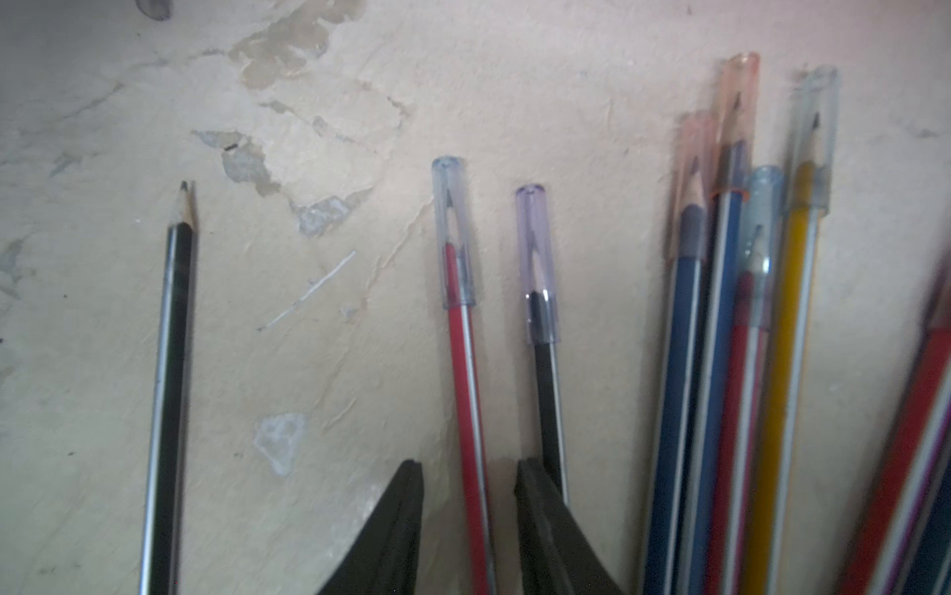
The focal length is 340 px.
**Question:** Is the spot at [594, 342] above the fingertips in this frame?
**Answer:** Yes

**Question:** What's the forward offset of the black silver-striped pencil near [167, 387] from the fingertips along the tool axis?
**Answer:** About 2.3 cm

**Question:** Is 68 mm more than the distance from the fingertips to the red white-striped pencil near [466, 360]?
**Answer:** Yes

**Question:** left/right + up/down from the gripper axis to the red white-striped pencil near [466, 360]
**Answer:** 0.2 cm left and 2.4 cm up

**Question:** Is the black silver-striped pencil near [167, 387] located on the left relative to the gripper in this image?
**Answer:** Yes

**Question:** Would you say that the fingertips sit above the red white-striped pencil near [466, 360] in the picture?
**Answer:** No

